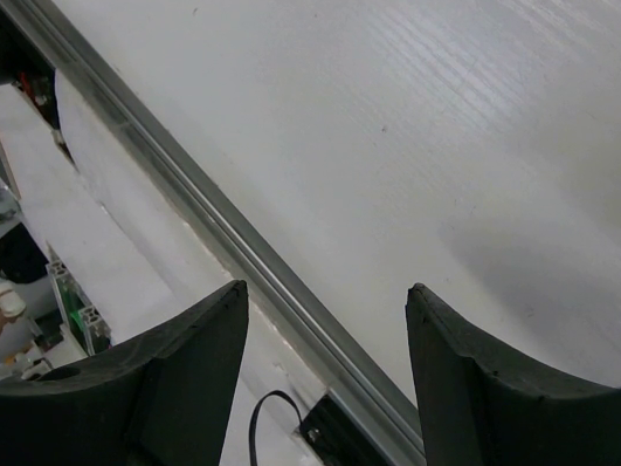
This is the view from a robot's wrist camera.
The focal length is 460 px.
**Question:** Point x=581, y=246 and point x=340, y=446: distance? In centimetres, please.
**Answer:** 25.9 cm.

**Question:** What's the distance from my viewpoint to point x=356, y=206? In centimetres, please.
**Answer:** 24.1 cm.

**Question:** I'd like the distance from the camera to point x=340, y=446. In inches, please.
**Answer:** 13.8 in.

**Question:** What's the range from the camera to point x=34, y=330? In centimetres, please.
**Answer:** 273.4 cm.

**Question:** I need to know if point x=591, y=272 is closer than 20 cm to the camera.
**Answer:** Yes.

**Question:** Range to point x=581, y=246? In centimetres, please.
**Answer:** 16.0 cm.

